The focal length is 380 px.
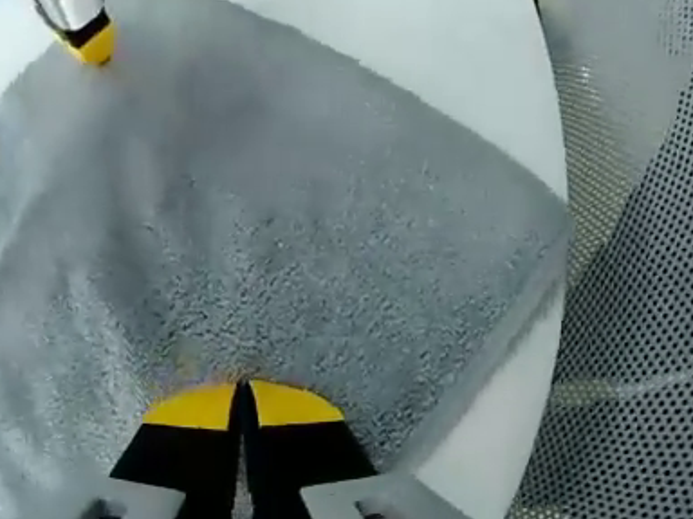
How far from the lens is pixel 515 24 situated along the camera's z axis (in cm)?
18.4

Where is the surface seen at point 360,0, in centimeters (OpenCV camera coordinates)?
(1.6, -15.2, 19.2)

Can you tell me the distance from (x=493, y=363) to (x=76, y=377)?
0.500 ft

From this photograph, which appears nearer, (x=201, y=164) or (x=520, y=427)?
(x=520, y=427)

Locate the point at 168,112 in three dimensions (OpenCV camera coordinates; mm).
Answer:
(-83, -70, 158)

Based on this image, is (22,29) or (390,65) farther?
(22,29)

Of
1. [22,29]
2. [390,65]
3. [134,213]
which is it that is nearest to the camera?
[134,213]

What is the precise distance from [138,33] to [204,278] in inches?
7.28

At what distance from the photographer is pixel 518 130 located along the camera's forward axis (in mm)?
158

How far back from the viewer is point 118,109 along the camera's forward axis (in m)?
0.17

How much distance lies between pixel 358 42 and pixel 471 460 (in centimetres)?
19.5

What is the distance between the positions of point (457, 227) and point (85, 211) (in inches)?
6.19

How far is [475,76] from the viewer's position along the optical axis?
16.9 centimetres

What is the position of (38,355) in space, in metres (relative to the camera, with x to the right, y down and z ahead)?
(-0.122, 0.045, 0.117)

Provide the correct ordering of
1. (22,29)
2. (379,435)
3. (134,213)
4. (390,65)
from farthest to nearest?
(22,29) → (390,65) → (134,213) → (379,435)

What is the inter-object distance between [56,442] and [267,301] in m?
0.10

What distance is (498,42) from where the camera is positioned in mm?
178

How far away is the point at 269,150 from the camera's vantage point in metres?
0.15

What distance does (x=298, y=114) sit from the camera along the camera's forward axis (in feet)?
0.50

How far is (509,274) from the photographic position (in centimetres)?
13.5

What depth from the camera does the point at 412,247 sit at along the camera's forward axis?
136 millimetres

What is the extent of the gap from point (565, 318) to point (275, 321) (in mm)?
111
